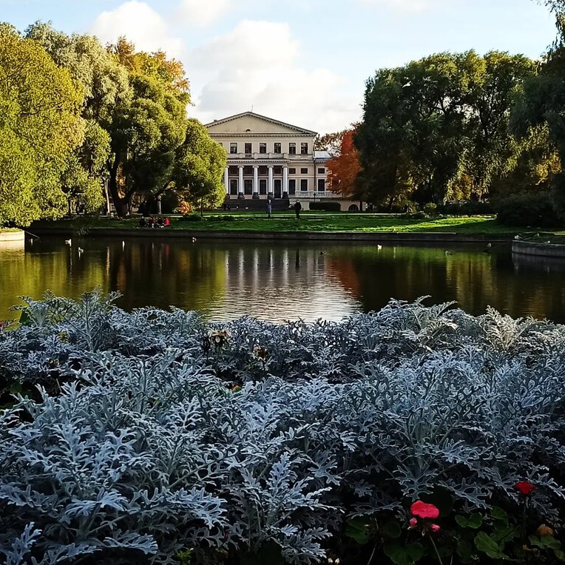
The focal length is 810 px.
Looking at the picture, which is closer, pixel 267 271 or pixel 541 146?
pixel 267 271

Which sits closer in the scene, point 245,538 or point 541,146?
point 245,538

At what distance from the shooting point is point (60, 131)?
119 ft

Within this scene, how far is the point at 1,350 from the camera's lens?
5807 mm

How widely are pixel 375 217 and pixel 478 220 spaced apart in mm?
9660

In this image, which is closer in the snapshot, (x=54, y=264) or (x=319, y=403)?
(x=319, y=403)

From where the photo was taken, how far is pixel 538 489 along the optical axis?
144 inches

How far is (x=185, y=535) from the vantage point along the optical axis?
2.81m

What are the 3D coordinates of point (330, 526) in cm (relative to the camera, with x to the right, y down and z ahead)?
(20, 100, 333)

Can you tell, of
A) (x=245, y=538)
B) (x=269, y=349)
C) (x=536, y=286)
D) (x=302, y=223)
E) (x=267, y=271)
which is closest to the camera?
(x=245, y=538)

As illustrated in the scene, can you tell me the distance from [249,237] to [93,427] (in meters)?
37.8

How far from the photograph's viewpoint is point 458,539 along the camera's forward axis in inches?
128

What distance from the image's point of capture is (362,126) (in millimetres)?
56339

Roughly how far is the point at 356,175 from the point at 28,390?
57647mm

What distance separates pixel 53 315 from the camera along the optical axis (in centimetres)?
739

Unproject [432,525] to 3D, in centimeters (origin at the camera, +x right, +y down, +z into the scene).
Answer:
(49, 80, 268)

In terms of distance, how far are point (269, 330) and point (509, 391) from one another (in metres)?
2.61

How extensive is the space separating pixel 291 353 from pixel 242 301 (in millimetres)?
9623

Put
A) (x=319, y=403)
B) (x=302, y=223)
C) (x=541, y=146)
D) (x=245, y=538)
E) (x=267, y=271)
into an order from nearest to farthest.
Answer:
(x=245, y=538) → (x=319, y=403) → (x=267, y=271) → (x=541, y=146) → (x=302, y=223)

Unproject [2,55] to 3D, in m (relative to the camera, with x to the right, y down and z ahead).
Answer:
(-12.00, -9.76, 34.33)

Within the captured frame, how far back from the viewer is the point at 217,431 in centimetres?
350

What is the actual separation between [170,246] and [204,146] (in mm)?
19389

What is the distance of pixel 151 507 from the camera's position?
2.74 meters
